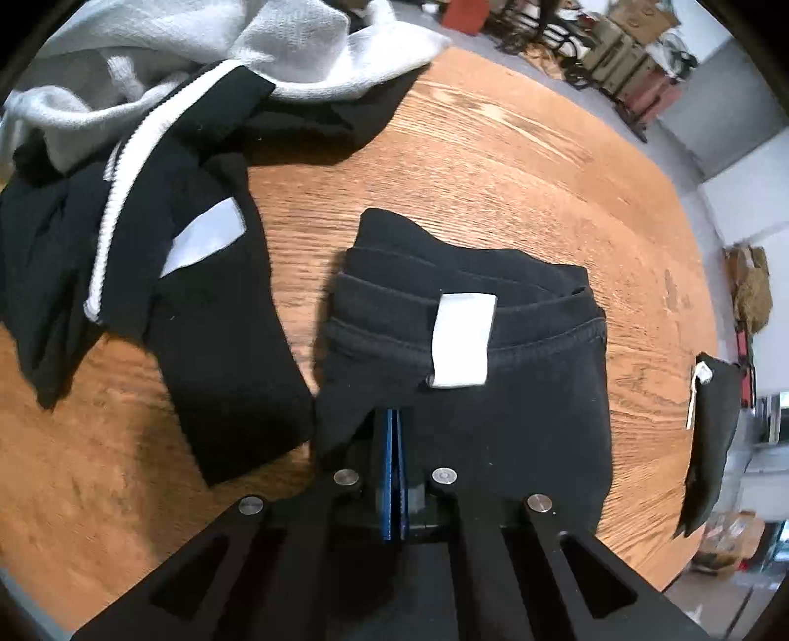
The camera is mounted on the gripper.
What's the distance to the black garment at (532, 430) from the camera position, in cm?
15.1 cm

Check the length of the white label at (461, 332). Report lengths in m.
0.047 m

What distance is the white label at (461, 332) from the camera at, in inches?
5.8 in

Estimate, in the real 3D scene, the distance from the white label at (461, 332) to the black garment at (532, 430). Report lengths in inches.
2.8 in

